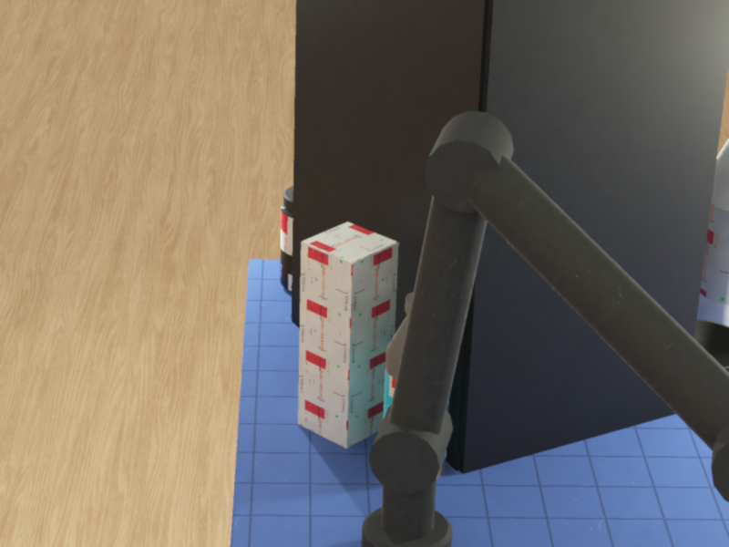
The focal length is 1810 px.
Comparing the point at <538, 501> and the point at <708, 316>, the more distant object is the point at <708, 316>.
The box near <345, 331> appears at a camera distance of one hundred seventy-two centimetres.
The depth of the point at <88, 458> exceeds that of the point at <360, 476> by one hundred twenty-one centimetres.
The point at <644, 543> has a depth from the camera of one hundred sixty-four centimetres.
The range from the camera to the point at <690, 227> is one hundred seventy-six centimetres.
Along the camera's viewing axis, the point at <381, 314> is one hundred seventy-five centimetres out.
